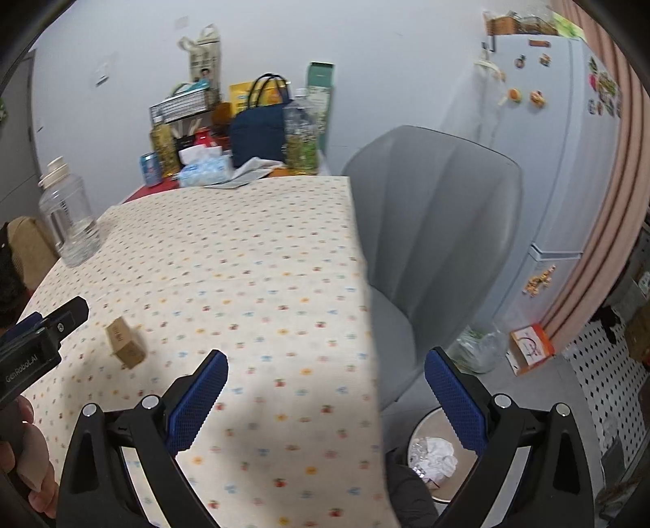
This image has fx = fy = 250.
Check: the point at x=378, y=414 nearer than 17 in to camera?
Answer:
Yep.
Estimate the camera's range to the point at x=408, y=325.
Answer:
24.2 in.
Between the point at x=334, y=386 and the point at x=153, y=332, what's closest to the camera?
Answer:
The point at x=334, y=386.
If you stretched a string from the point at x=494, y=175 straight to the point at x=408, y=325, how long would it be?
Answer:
16.5 in.
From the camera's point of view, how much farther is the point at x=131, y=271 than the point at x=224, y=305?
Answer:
1.7 in.
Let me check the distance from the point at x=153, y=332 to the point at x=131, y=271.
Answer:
6.2 in.
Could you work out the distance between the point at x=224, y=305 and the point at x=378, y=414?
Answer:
7.7 in.
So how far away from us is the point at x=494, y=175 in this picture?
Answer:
14.7 in.
